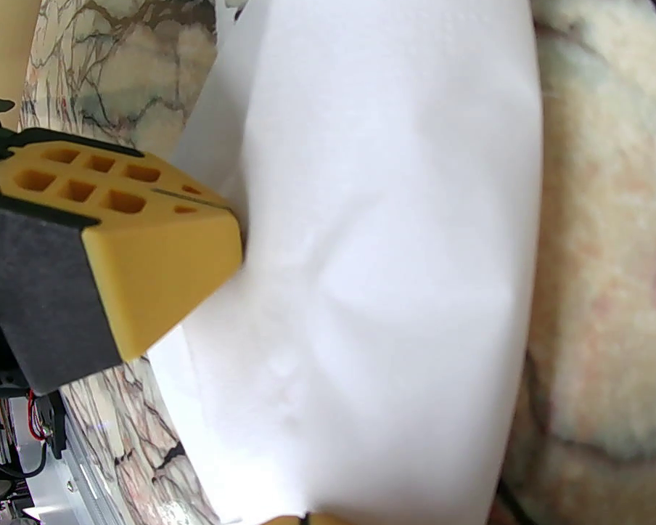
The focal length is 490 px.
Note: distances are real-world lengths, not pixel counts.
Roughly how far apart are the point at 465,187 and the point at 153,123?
138 mm

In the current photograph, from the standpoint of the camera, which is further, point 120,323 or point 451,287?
point 120,323

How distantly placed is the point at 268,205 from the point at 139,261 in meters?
0.029

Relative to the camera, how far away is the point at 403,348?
7.3cm

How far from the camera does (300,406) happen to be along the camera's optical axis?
0.092 meters

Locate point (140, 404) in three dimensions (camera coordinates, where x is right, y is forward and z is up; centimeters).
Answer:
(-7.9, 18.9, -6.1)

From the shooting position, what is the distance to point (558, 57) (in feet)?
0.207

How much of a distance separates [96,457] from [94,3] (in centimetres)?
28.2

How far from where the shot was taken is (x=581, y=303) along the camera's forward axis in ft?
0.209

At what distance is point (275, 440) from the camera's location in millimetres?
99

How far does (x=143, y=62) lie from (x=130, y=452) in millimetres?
176

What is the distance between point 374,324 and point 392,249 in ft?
0.041

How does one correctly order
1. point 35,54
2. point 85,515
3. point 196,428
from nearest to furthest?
point 196,428, point 85,515, point 35,54

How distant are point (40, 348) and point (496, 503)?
0.340ft

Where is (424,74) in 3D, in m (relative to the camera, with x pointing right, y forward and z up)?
(0.014, 0.067, 0.028)

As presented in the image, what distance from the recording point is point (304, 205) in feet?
0.287

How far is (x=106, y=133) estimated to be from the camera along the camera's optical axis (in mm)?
208

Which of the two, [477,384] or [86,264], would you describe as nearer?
[477,384]

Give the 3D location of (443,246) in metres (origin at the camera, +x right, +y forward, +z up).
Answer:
(0.016, 0.068, 0.002)

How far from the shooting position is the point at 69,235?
8.6 cm

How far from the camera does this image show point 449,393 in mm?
69

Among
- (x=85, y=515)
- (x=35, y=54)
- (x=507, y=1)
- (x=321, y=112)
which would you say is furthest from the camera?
(x=35, y=54)
